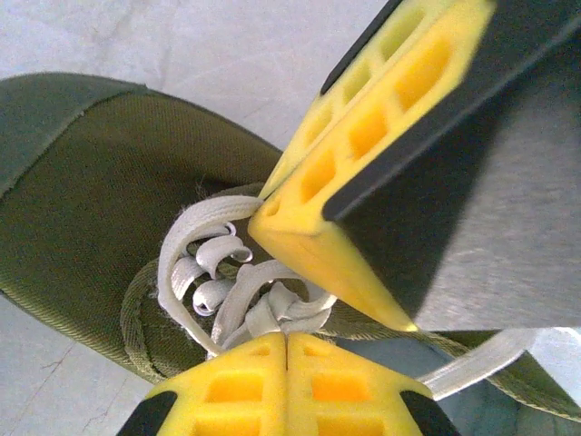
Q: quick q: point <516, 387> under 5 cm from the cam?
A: no
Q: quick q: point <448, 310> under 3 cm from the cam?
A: no
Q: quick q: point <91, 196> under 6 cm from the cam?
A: no
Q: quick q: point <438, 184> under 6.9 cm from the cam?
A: yes
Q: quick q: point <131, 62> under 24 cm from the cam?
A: yes
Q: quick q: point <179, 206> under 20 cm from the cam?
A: yes
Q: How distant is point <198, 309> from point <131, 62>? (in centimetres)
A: approx. 13.4 cm
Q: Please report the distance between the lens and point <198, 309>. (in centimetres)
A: approx. 11.4 cm
